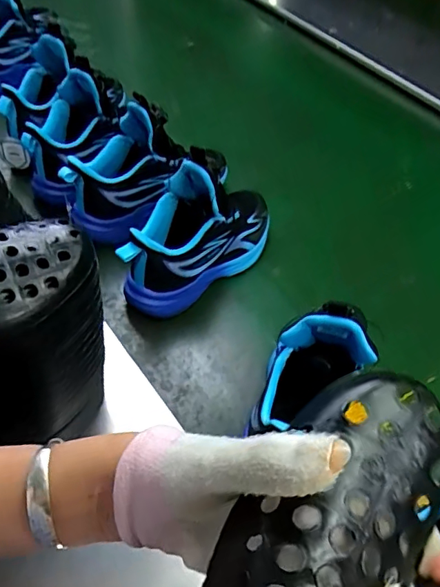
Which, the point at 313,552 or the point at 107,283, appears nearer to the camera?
the point at 313,552

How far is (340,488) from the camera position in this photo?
0.177 m

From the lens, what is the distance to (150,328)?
617 millimetres

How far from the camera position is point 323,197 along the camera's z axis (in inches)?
28.61

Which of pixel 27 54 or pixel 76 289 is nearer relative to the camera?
pixel 76 289

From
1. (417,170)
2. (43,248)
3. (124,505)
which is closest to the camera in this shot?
(124,505)

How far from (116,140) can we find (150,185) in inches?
3.03

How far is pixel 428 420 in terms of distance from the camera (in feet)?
0.659

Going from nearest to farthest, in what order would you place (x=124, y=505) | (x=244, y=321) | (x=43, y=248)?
(x=124, y=505), (x=43, y=248), (x=244, y=321)

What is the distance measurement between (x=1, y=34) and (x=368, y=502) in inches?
39.53

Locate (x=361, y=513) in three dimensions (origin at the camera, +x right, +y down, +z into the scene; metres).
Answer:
(0.052, 0.082, 0.177)

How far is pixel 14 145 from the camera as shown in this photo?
776 millimetres

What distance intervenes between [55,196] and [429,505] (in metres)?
0.689

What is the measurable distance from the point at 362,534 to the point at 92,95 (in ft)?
2.276

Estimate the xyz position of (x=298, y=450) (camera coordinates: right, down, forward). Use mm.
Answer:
(28, 56, 172)

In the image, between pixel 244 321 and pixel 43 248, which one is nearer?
pixel 43 248

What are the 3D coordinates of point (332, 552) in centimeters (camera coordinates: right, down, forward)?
(3.9, 9.0, 16.3)

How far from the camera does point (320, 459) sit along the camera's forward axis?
163mm

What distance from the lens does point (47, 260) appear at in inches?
14.40

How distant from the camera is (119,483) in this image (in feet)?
0.727

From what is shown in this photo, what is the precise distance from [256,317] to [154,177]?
0.231 meters

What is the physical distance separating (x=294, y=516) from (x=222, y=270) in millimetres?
493

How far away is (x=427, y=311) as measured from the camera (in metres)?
0.660
